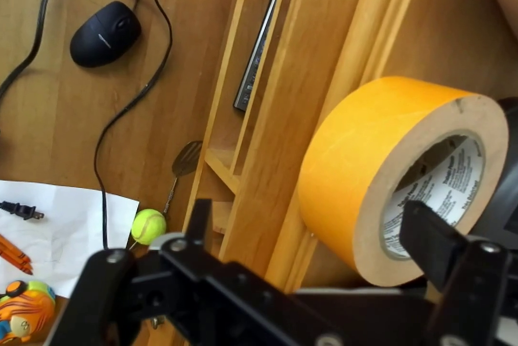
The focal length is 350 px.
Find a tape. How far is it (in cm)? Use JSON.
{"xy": [410, 141], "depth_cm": 16.2}
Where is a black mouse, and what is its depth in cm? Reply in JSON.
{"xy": [105, 37], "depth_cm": 48.1}
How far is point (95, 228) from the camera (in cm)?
61.7
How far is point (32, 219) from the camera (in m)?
0.562
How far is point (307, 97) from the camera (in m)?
0.243
